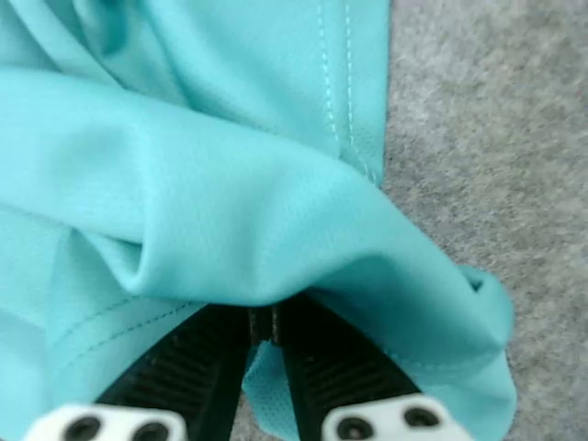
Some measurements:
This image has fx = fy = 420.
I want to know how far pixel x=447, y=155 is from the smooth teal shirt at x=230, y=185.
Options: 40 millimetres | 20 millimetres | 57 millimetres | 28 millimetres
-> 57 millimetres
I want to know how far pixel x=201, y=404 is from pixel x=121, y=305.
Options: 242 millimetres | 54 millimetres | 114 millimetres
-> 54 millimetres
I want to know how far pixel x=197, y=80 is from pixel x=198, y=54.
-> 6 millimetres
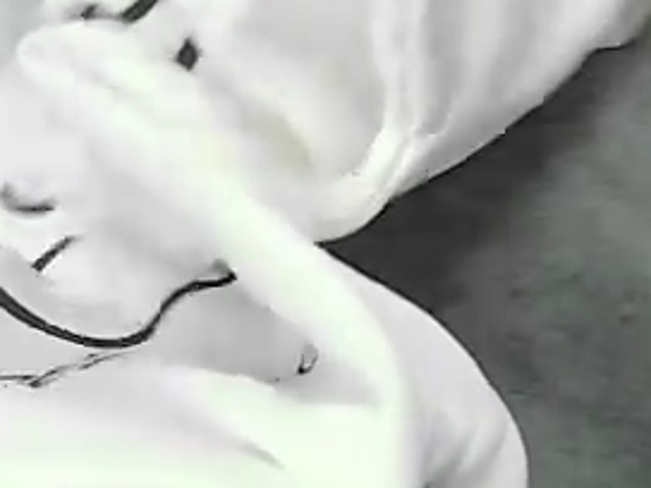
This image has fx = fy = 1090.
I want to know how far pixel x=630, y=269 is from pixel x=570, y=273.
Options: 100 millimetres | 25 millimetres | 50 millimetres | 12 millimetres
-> 12 millimetres
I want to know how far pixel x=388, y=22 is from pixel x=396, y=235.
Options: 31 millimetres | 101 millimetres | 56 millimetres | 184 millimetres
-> 56 millimetres
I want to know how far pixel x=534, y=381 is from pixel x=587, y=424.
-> 14 millimetres
